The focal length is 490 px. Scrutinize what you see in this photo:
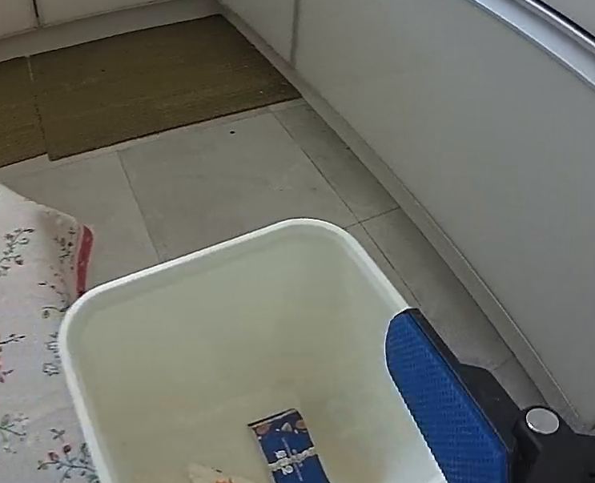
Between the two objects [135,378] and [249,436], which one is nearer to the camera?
[135,378]

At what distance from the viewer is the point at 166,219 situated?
0.71m

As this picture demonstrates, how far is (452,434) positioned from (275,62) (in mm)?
982

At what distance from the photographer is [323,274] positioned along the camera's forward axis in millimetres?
396

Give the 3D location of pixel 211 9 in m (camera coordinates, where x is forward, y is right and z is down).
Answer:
(1.088, -0.192, -0.560)

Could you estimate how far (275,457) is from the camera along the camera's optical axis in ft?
1.59

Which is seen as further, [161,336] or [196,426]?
[196,426]

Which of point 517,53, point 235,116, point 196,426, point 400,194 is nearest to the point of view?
point 517,53

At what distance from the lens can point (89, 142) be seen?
2.579ft

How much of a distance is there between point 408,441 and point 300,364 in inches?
6.27

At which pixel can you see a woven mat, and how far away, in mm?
(117,94), 882 mm

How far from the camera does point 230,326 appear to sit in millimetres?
407

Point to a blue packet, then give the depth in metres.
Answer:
(291, 458), 0.485 metres

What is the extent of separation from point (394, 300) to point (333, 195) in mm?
452

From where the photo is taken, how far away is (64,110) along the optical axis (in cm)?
83.8

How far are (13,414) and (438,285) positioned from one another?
57.7 centimetres

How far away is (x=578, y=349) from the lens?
18.25 inches

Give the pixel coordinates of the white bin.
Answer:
(221, 373)

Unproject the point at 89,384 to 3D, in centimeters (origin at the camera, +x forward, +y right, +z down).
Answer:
(28.1, -12.5, 9.3)

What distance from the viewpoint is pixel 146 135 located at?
0.82m
